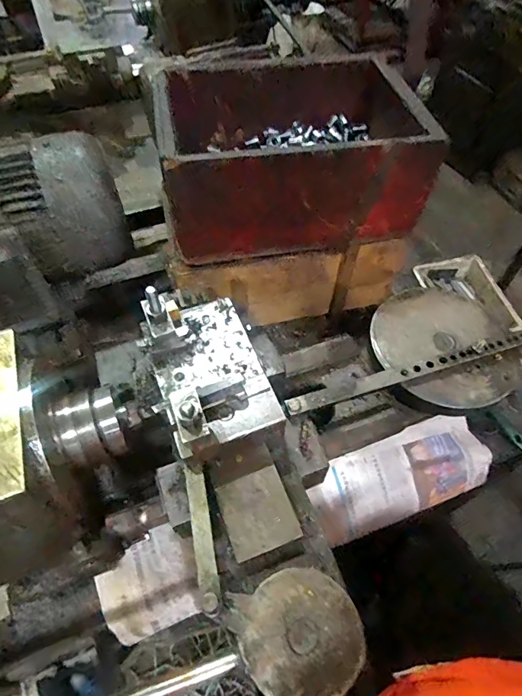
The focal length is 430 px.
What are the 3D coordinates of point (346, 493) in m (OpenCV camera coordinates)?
(0.115, 0.194, 0.577)

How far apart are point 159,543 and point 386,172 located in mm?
541

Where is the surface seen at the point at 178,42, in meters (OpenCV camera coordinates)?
(-0.198, -0.736, 1.040)

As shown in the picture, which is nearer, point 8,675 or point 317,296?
point 8,675

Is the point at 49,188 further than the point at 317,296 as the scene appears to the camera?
No

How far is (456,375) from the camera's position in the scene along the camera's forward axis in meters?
0.537

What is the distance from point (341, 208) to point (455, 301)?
0.213 metres

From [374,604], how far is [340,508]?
0.156 metres

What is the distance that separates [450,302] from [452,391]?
0.495 ft

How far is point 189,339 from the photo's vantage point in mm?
498

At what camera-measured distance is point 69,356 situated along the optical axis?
63.2cm

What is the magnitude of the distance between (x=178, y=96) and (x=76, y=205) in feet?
0.781

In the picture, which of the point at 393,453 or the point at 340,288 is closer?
the point at 393,453

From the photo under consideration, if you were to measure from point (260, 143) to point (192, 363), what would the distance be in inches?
16.15

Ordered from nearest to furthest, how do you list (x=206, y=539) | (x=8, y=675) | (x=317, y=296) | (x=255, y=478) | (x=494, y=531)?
(x=206, y=539) < (x=255, y=478) < (x=8, y=675) < (x=317, y=296) < (x=494, y=531)

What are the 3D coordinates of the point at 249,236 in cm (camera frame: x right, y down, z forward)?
(-1.6, -15.7, 60.9)

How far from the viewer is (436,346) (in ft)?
1.841

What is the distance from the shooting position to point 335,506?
568 millimetres

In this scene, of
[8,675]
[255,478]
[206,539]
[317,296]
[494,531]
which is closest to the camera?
[206,539]

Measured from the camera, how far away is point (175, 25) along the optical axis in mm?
1020

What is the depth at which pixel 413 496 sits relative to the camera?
1.938 feet

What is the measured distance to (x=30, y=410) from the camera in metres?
0.344

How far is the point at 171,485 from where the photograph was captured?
1.523ft
